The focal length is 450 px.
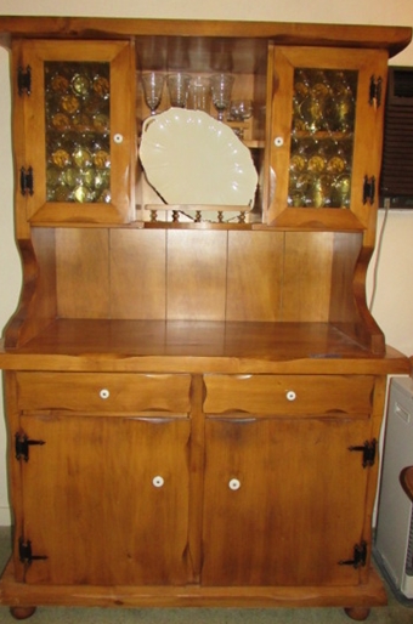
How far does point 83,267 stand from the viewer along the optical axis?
1741 millimetres

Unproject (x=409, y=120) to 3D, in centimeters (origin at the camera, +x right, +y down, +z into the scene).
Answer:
(74, -70, 165)

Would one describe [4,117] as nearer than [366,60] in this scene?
No

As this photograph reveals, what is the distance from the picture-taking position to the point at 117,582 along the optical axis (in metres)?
1.45

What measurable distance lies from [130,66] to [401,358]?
3.95 feet

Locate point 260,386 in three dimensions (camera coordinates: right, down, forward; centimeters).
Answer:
(16, 22, 136)

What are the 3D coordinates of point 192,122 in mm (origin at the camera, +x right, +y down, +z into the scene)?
(-47, -635, 1497)

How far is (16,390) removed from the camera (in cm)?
136

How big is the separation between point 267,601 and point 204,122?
1.56 m

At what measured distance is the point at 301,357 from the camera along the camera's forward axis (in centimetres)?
135

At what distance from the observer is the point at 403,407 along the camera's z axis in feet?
5.46

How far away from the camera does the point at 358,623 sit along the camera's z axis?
1.52 meters

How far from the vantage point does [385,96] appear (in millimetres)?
1540

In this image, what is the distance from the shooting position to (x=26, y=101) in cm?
135

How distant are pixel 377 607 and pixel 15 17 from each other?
7.18 feet

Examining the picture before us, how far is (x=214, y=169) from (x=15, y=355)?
2.88ft

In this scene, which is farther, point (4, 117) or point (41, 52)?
point (4, 117)

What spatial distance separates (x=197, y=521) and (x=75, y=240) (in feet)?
3.55

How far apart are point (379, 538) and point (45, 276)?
5.34 feet

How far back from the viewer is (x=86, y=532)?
142cm
